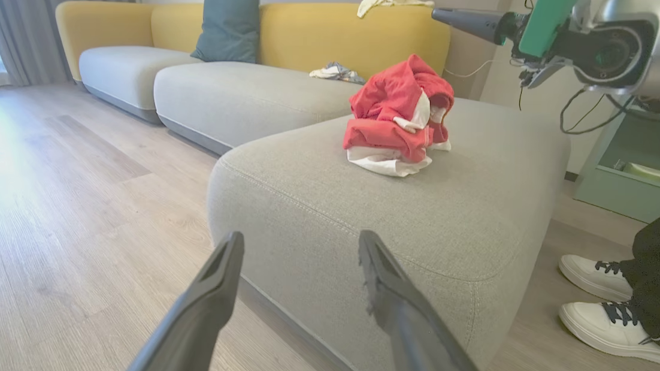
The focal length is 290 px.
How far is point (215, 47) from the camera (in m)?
1.679
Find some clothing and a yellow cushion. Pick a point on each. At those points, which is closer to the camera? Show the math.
Clothing: pixel (403, 101), depth ≈ 45.7 cm
Yellow cushion: pixel (315, 34), depth ≈ 143.1 cm
Compare the depths: 45.7 < 143.1
Closer: clothing
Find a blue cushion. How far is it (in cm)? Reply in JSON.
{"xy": [227, 43], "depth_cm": 163.7}
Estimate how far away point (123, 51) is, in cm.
184.5
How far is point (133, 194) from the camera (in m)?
1.069
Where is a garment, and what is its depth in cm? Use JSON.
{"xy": [333, 71], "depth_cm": 126.0}
